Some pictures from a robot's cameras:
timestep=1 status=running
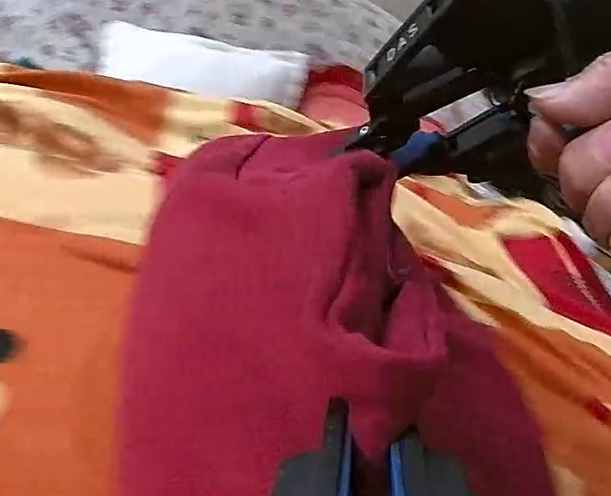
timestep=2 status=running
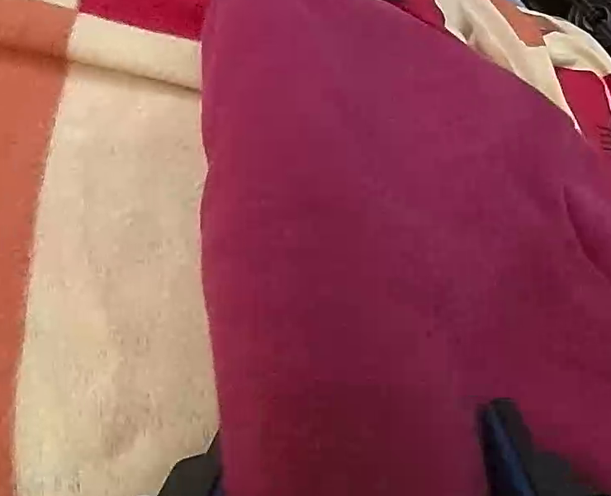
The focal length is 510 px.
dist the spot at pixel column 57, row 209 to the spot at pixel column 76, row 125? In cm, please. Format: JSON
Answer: {"value_cm": 2.9}
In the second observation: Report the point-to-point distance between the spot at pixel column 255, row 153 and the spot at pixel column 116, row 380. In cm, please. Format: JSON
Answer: {"value_cm": 6.3}
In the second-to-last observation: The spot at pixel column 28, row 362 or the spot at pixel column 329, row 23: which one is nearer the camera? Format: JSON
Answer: {"value": "spot at pixel column 28, row 362"}
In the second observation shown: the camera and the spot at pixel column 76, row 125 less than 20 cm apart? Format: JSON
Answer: {"value": true}
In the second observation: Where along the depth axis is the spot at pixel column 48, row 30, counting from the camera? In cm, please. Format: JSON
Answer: {"value_cm": 14.0}
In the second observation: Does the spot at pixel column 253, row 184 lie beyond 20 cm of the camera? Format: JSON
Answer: {"value": false}
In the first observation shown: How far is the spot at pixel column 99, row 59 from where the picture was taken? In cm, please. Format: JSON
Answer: {"value_cm": 90.3}
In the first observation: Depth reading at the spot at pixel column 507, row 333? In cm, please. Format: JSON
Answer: {"value_cm": 40.8}
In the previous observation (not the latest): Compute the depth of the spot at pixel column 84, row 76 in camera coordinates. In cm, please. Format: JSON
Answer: {"value_cm": 59.7}
